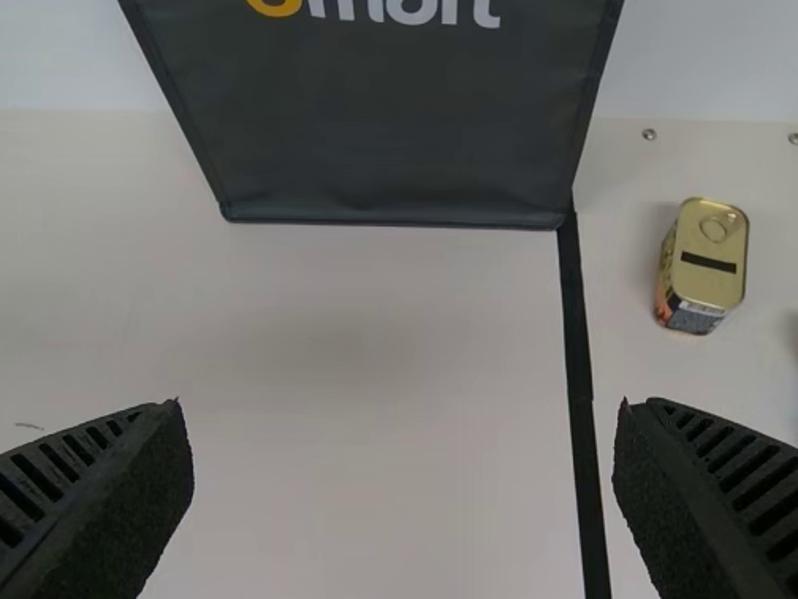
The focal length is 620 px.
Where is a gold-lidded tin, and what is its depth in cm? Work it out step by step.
Location: (702, 271)
Edges: (694, 333), (713, 200)
Size in pixels = √((713 - 694)² + (333 - 200)²) = 134 px
Real size ≈ 10.9 cm
Distance from the camera = focal length · real size / size in pixels = 620 · 10.9 / 134 = 50.4 cm
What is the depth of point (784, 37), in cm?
51.8
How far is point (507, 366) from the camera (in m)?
0.48
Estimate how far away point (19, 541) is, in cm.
7.7
